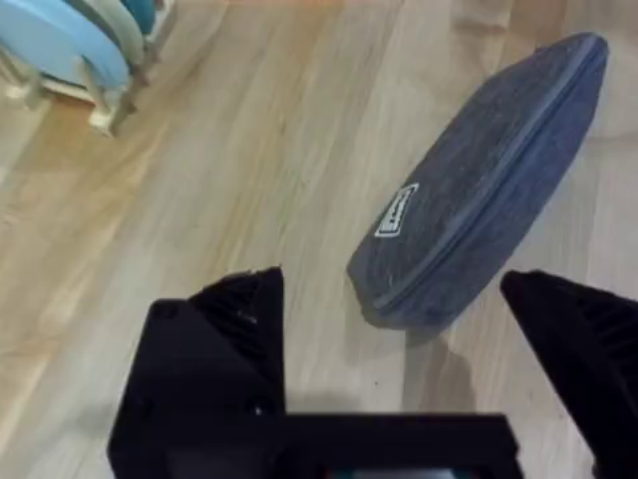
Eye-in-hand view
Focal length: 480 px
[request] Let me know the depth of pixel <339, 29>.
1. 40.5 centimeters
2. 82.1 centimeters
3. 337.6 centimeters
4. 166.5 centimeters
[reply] 1
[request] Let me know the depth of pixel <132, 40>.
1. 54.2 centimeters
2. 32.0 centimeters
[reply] 2
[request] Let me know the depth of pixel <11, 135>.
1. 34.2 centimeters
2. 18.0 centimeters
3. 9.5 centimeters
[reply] 1
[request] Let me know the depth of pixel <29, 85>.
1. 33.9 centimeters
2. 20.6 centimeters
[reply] 1
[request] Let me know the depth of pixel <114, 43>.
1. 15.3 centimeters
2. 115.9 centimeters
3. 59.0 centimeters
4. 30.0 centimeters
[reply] 4
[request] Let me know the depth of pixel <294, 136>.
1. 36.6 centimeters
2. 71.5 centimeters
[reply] 1
